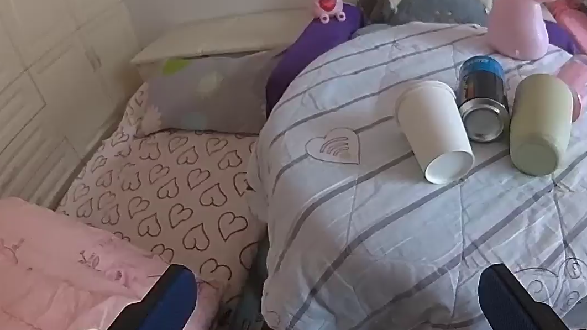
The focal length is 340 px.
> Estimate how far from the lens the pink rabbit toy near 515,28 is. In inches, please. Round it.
19 inches.
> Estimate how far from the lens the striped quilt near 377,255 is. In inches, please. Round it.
12 inches.
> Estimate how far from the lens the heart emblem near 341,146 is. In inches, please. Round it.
15 inches.
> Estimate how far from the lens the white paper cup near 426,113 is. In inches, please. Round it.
13 inches.
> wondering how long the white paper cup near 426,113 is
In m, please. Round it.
0.11 meters.
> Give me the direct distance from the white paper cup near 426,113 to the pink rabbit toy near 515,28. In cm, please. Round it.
31 centimeters.
